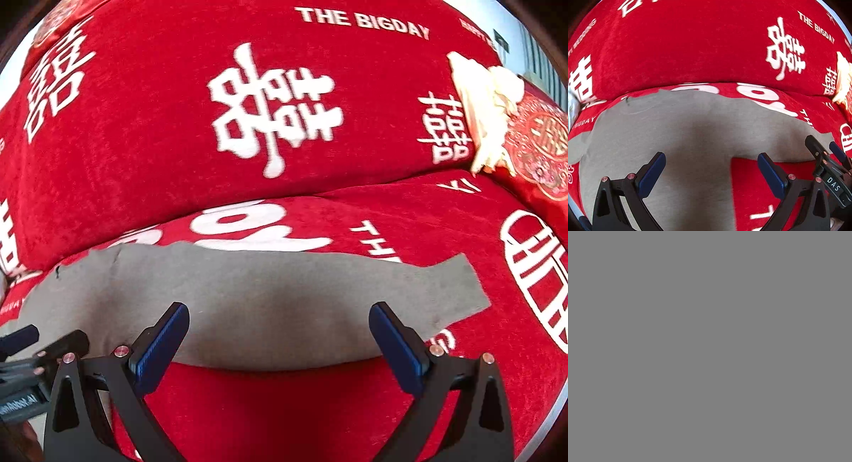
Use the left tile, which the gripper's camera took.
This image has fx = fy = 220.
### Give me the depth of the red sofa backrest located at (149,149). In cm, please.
25 centimeters.

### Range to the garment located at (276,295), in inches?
Roughly 8 inches from the viewpoint.

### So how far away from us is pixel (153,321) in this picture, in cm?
Somewhere near 17 centimeters.

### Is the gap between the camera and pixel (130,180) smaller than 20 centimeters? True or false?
false

